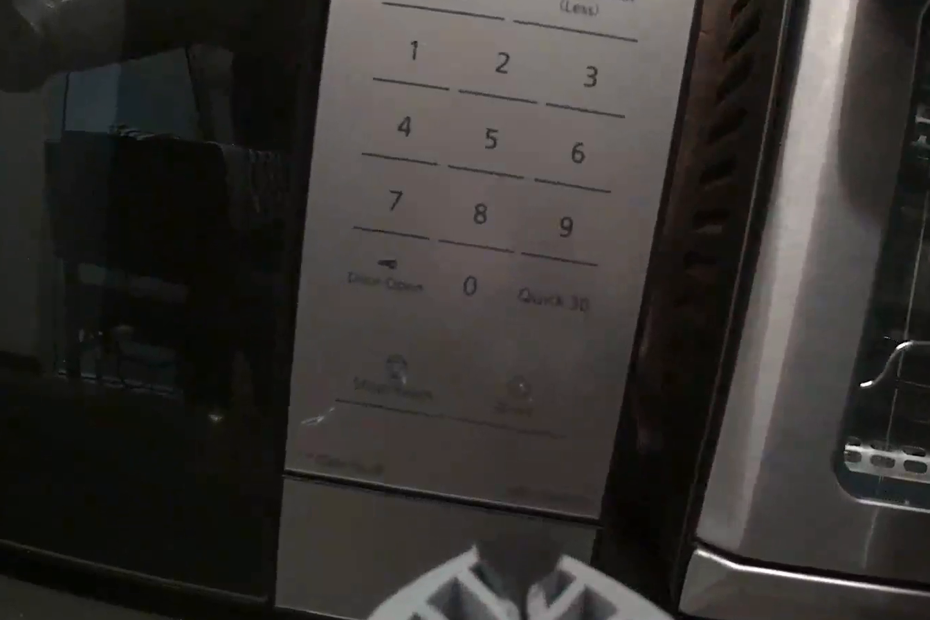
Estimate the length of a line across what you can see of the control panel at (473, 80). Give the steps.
True size ≈ 8.3 cm
Edges: (324, 56), (675, 113)
Size in pixels = √((675 - 324)² + (113 - 56)²) = 356 px
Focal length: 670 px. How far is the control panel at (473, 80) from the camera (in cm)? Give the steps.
Distance = focal length × true size / size in pixels = 670 × 8.3 / 356 = 15.6 cm
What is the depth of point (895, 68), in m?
0.15
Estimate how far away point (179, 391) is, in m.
0.17
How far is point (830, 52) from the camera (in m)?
0.16
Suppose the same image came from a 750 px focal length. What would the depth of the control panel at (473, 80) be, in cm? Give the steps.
Distance = focal length × true size / size in pixels = 750 × 8.3 / 356 = 17.5 cm
